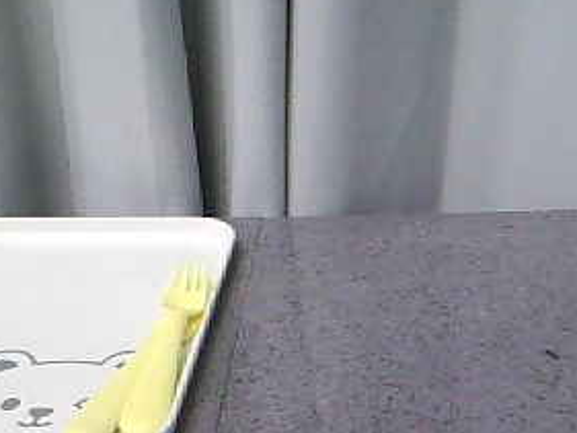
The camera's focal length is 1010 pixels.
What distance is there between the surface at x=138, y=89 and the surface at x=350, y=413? 298 mm
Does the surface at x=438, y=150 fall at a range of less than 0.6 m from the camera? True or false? False
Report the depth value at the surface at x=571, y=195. 710 mm
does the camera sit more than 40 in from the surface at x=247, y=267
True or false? False
